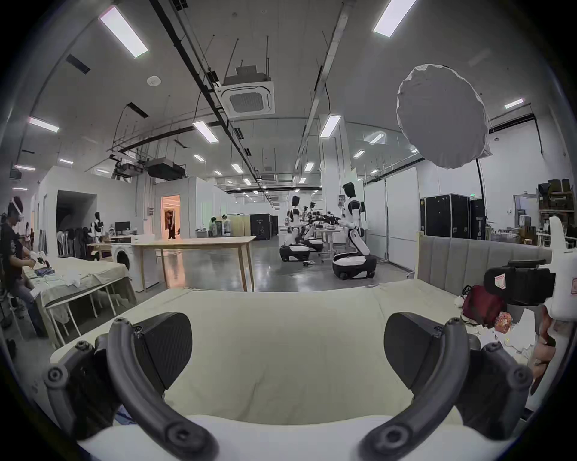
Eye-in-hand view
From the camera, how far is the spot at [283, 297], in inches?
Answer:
41.4
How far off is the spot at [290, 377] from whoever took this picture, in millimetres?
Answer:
402
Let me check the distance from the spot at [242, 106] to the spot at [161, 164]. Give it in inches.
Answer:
172.4
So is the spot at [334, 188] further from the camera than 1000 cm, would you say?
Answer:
No
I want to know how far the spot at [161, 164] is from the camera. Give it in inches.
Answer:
191.5
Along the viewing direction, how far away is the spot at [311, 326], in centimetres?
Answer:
70.0
